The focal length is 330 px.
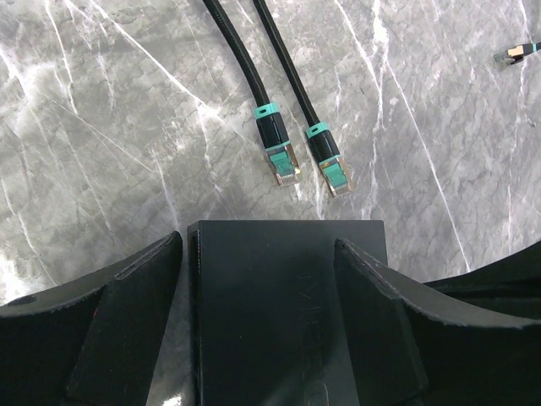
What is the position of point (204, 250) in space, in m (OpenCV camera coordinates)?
(-0.026, 0.019, 0.135)

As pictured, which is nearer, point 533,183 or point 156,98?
point 156,98

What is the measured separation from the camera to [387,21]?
245 mm

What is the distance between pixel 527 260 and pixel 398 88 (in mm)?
154

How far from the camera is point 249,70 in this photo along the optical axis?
16.5cm

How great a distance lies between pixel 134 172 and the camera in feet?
0.498

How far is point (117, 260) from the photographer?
142mm

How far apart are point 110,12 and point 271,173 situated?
112 mm

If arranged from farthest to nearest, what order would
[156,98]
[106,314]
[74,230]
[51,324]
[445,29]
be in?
1. [445,29]
2. [156,98]
3. [74,230]
4. [106,314]
5. [51,324]

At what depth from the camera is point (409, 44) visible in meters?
0.252

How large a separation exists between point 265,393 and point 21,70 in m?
0.169

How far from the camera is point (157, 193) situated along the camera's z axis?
15.4cm

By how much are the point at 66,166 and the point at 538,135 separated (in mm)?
385

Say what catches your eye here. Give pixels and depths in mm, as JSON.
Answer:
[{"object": "switch", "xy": [283, 313], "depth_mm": 142}]

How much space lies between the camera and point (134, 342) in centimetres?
10.2

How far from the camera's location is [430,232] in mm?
227

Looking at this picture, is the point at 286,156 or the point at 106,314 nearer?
the point at 106,314

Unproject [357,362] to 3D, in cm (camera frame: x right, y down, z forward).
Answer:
(2.9, 5.3, 11.0)
